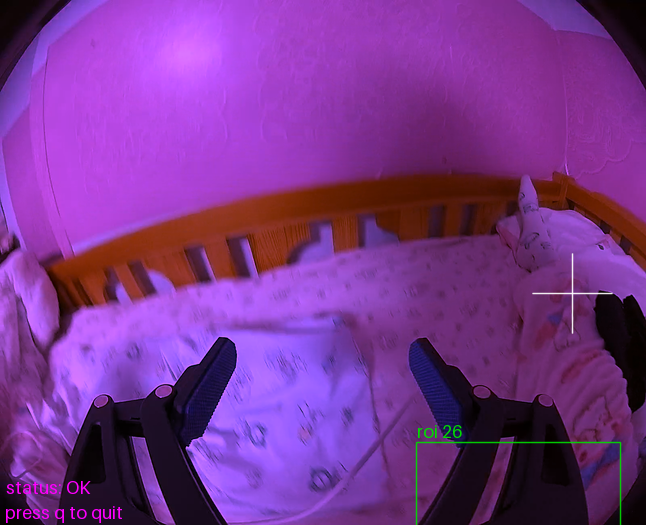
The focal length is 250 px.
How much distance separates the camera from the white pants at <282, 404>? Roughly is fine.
27cm
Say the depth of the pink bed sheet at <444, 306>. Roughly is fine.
38cm
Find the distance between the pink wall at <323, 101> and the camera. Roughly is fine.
37cm
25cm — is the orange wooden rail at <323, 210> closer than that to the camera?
no
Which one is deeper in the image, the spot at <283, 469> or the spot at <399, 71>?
the spot at <399, 71>
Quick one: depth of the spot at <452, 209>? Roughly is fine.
49cm
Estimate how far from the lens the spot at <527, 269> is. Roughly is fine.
43cm
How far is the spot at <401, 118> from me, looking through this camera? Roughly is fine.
41cm
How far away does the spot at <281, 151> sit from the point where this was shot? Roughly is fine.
41cm
